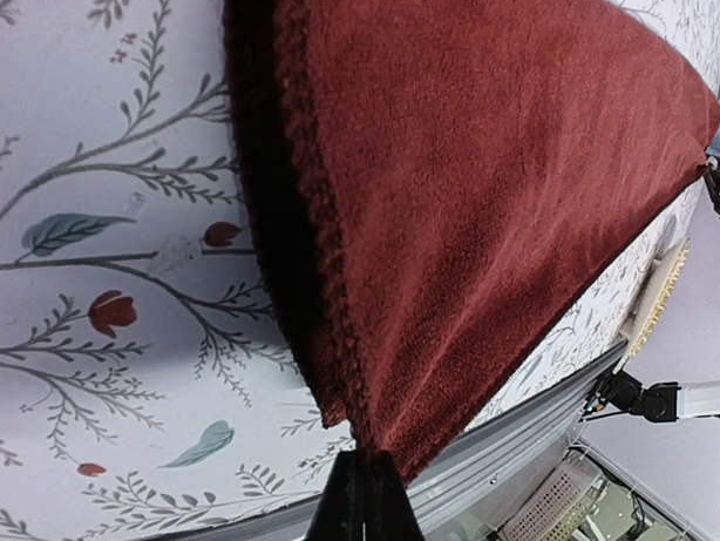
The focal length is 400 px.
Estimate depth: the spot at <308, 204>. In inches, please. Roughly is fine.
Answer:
4in
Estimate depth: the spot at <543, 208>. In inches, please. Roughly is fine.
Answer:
6in
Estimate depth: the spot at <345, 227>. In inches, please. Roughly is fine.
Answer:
4in
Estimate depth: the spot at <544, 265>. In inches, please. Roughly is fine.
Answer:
7in
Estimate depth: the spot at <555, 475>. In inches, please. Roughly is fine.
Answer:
33in
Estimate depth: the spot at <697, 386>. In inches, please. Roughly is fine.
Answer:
19in
